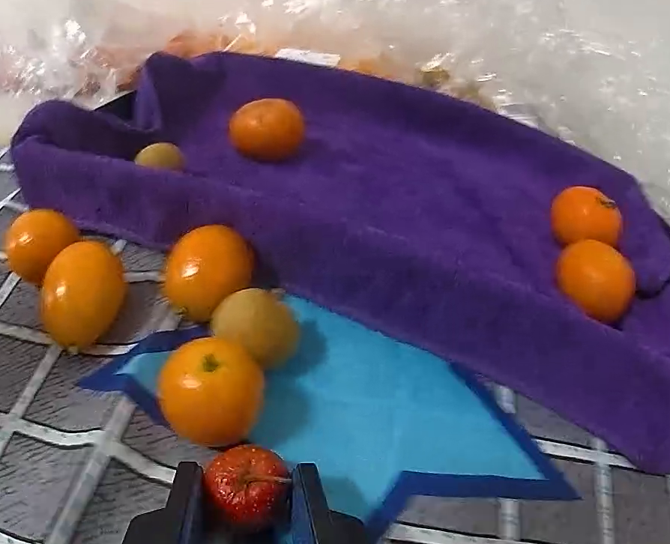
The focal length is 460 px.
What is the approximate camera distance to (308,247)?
0.164 meters

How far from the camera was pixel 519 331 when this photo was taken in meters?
0.151

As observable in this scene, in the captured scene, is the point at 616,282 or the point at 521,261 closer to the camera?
the point at 616,282

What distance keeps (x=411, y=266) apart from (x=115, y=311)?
0.103m

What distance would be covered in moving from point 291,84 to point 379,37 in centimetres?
11.7

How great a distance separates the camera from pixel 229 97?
32.3 centimetres

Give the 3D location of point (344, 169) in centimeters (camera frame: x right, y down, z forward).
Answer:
(0.7, -5.8, 25.9)

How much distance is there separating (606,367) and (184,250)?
0.512ft

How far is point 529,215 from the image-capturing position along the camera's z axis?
10.20 inches

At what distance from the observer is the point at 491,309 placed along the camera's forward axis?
152 mm

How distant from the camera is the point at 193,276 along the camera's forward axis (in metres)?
0.152

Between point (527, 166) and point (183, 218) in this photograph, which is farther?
point (527, 166)

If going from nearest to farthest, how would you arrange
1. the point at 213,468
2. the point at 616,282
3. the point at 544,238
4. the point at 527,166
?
the point at 213,468 → the point at 616,282 → the point at 544,238 → the point at 527,166

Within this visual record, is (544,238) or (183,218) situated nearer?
(183,218)

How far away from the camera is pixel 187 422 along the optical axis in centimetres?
11.3

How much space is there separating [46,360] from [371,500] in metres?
0.122

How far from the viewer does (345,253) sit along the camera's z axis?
161 mm

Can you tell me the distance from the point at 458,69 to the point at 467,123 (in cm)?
8.7

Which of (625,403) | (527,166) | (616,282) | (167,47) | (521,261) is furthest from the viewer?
(167,47)

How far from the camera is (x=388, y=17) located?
376mm

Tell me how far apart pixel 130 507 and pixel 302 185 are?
17.7 cm

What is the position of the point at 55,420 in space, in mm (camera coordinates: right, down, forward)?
(-88, 45, 121)

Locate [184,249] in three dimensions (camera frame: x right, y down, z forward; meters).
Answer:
(-0.052, -0.009, 0.156)
